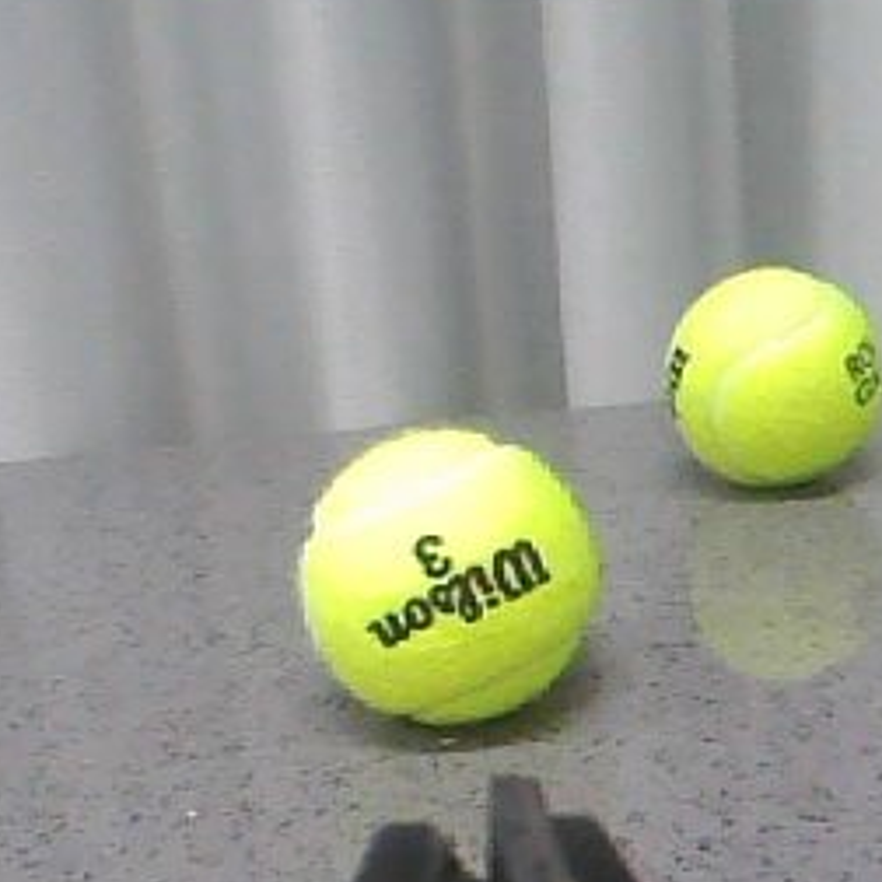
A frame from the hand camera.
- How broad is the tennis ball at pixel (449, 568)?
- 6.5 cm
